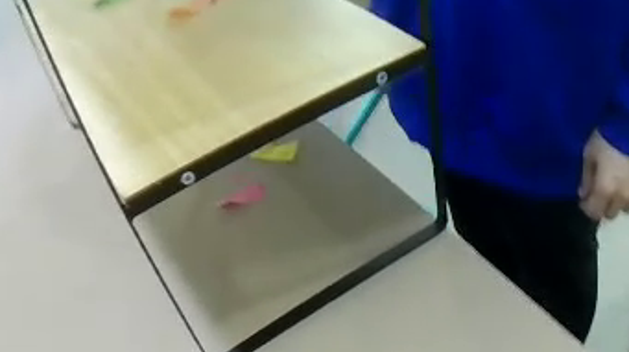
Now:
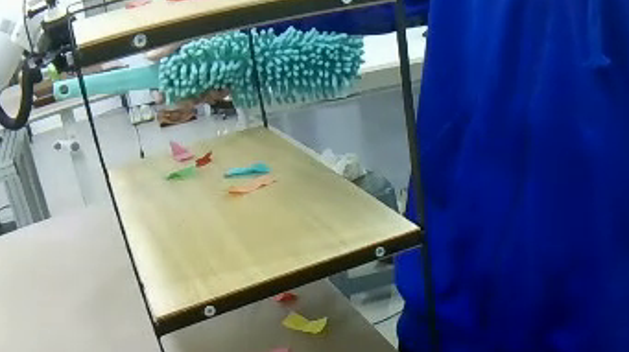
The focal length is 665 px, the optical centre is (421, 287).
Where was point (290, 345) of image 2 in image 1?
[259, 179]
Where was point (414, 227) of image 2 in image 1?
[418, 44]
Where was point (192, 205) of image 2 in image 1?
[133, 38]
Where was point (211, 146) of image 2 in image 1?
out of view
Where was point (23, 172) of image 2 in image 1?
out of view
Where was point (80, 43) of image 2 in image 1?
out of view
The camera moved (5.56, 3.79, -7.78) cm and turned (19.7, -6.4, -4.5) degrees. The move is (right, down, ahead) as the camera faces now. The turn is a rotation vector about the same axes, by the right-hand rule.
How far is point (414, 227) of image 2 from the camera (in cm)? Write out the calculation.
In image 1: (418, 44)
Lens distortion: too large to triangulate
Estimated depth ≈ 49.3 cm
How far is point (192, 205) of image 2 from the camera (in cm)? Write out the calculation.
In image 1: (133, 38)
Lens distortion: too large to triangulate
Estimated depth ≈ 58.3 cm
